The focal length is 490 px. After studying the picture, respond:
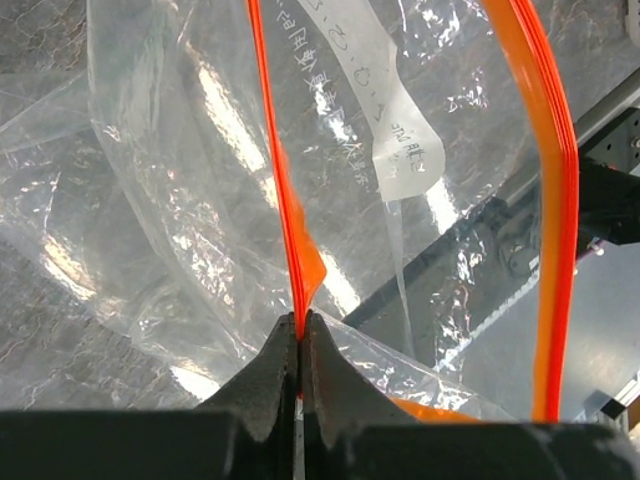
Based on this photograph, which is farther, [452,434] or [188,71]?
[188,71]

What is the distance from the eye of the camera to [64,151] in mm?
254

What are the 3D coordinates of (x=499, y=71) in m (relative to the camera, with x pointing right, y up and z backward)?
(0.139, 0.131, -0.387)

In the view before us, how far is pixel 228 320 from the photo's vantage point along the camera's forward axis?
0.339m

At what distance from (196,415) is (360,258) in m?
0.358

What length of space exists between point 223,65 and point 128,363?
20.1cm

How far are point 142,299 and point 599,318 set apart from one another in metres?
0.585

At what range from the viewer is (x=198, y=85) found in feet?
0.906

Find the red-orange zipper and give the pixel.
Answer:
(275, 149)

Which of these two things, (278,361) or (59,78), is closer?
(278,361)

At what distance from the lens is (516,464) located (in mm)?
32

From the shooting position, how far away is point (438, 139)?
1.243 ft

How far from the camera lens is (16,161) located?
244 mm

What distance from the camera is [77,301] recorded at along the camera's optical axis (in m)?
0.287

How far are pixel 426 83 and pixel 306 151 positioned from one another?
0.103 metres

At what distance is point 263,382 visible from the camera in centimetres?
9.1

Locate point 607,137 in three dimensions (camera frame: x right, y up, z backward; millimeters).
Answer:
(273, 98, -474)
